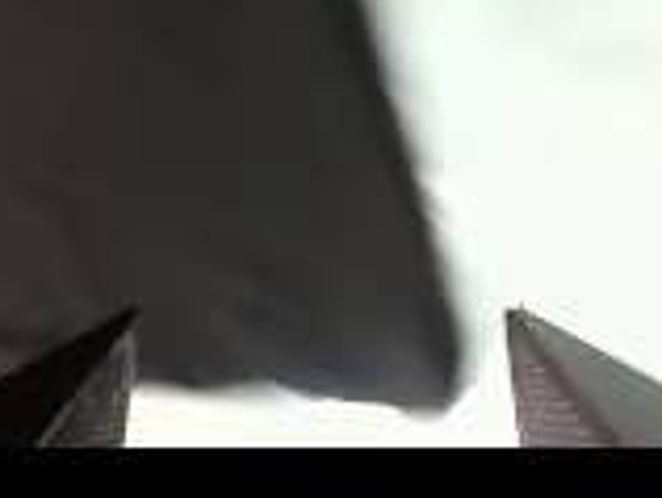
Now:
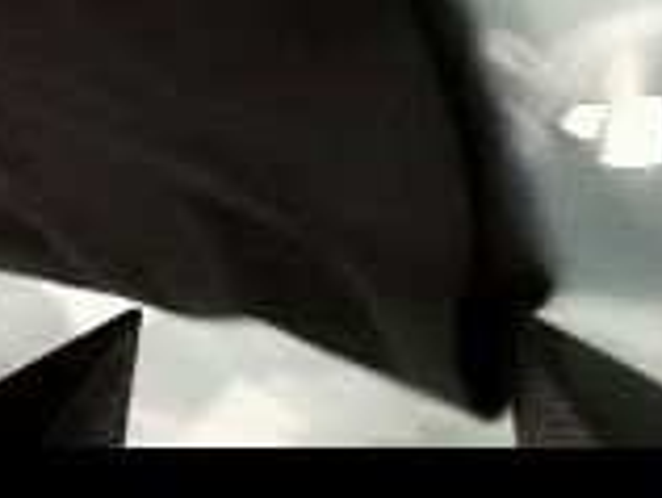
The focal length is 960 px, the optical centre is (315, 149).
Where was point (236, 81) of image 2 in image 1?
[294, 212]
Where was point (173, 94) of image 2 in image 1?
[248, 223]
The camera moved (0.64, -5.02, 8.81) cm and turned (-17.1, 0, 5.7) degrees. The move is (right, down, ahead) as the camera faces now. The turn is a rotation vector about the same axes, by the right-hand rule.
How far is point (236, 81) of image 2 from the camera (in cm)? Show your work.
Same point in image 1: (294, 212)
Lens distortion: small
With the camera's turn undone = (294, 212) rotated by (17.1, 0, -5.7) degrees = (285, -76)
Shift in y = -76 − 81 = -157 px
Pixels from centre = -76 − 149 = -225 px
Depth = (focal length × move down − pixels from centre × move ahead) ÷ shift = (960 × (-5.02) − (-225) × 8.81) ÷ (-157) = (-4819.2 − (-1982.25)) ÷ (-157) = -2836.95 ÷ (-157) = 18.1 cm
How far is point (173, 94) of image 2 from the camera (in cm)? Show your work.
Same point in image 1: (248, 223)
Lens distortion: small
With the camera's turn undone = (248, 223) rotated by (17.1, 0, -5.7) degrees = (240, -60)
Shift in y = -60 − 94 = -154 px
Pixels from centre = -60 − 149 = -209 px
Depth = (focal length × move down − pixels from centre × move ahead) ÷ shift = (960 × (-5.02) − (-209) × 8.81) ÷ (-154) = (-4819.2 − (-1841.29)) ÷ (-154) = -2977.91 ÷ (-154) = 19.3 cm
